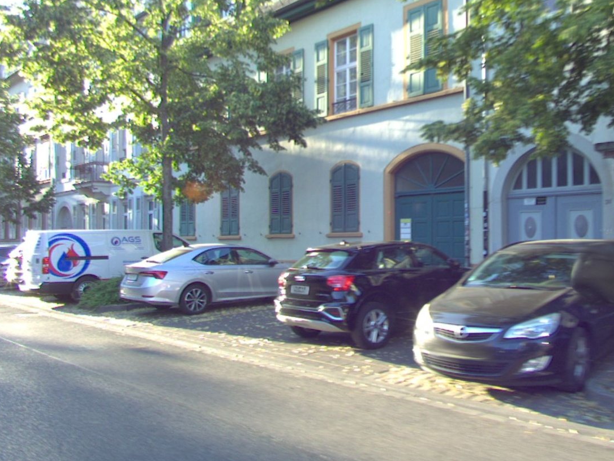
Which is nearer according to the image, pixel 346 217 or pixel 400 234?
pixel 400 234

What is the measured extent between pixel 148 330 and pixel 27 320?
11.9ft

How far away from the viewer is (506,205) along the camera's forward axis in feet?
42.8

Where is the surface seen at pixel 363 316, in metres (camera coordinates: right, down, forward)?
(0.79, 1.15, 7.74)

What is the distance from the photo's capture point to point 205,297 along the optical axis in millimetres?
12565

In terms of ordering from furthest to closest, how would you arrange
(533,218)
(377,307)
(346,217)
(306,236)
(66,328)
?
(306,236) → (346,217) → (533,218) → (66,328) → (377,307)

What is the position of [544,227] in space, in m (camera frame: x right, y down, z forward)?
(5.46, -0.07, 12.37)

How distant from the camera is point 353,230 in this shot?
55.2 feet

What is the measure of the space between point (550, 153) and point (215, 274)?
7.63 m

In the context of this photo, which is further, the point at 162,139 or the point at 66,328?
the point at 162,139

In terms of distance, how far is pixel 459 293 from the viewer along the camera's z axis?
613 cm

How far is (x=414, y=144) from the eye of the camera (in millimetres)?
15046

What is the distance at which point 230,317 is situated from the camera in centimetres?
1230

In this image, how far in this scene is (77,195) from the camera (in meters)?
31.7

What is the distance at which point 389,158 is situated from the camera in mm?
15768

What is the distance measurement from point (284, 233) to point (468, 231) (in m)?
7.47

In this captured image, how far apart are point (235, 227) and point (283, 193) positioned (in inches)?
115

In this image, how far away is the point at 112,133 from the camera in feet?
56.0

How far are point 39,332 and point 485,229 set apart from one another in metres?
9.53

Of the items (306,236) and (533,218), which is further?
(306,236)

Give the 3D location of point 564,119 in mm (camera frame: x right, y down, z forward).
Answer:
(3639, -1530, 7561)

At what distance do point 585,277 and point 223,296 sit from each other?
8102 millimetres

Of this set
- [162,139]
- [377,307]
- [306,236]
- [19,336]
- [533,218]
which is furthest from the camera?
[306,236]
